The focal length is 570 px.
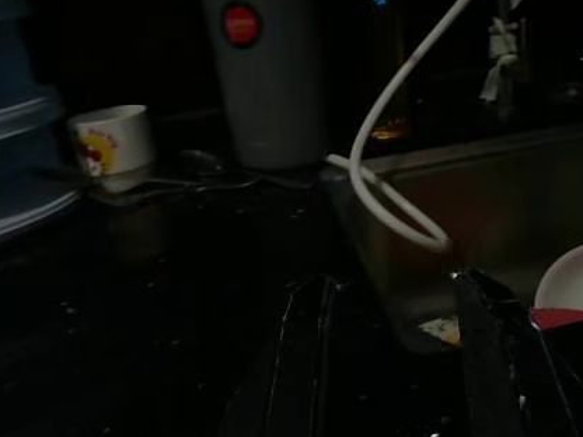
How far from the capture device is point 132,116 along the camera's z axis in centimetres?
61.9

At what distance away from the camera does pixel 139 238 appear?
51.4 cm

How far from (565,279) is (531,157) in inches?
5.95

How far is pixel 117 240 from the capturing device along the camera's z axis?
51.8cm

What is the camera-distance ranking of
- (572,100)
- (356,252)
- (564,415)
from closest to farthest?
(564,415), (356,252), (572,100)

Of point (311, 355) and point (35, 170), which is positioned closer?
point (311, 355)

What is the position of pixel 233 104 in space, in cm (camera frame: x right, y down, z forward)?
(-6.1, -12.2, 61.9)

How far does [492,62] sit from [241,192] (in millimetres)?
362

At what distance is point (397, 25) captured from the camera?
63.3 cm

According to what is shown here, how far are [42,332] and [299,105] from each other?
0.336m

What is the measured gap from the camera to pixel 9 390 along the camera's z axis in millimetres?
335

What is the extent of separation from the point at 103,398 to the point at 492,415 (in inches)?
10.89

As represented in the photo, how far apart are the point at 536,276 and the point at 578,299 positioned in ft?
0.311

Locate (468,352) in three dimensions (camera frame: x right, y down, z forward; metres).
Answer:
(0.030, 0.023, 0.094)

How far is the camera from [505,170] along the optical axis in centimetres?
66.0

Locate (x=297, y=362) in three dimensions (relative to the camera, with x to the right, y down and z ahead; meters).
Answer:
(0.001, 0.021, 0.082)

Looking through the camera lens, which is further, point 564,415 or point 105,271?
point 105,271

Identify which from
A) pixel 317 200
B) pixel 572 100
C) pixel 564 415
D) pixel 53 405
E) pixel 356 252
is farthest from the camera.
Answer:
pixel 572 100

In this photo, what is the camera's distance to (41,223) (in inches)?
22.46

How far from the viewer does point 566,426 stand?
0.068m

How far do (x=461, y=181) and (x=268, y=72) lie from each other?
258mm

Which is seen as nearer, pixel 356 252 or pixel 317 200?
pixel 356 252

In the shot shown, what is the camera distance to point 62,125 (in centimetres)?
65.6
